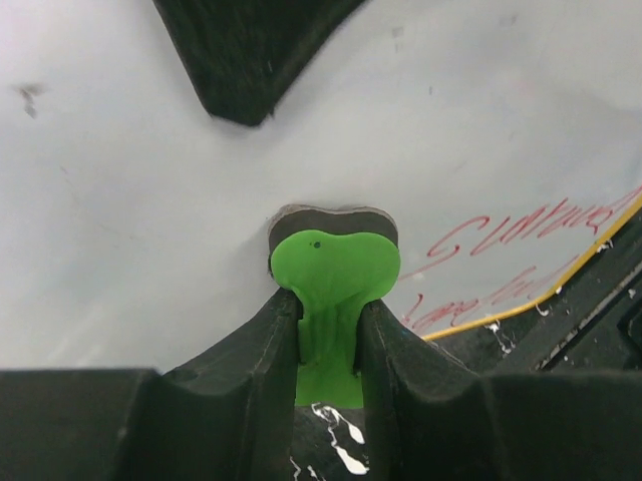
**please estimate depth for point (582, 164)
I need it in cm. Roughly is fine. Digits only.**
16

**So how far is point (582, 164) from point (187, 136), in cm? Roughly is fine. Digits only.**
14

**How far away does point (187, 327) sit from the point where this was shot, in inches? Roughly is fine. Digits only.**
7

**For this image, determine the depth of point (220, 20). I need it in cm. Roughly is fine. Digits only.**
7

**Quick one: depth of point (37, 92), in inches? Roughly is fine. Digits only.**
3

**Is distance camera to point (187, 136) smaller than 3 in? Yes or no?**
No

